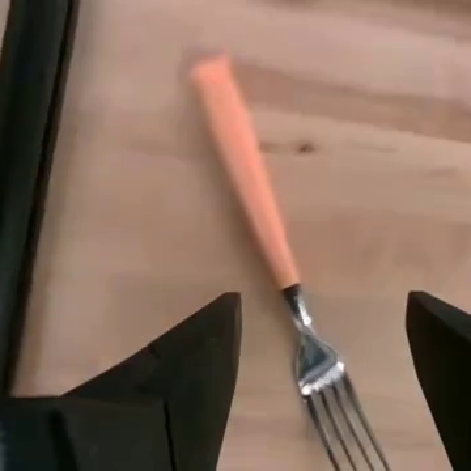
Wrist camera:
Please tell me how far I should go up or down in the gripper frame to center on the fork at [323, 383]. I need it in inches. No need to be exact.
Down 3 inches.
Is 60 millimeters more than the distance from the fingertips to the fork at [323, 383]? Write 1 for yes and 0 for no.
0
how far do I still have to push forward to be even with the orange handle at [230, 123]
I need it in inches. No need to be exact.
About 5 inches.
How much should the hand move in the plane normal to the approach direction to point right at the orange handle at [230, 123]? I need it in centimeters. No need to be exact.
Left 4 centimeters, then up 4 centimeters.
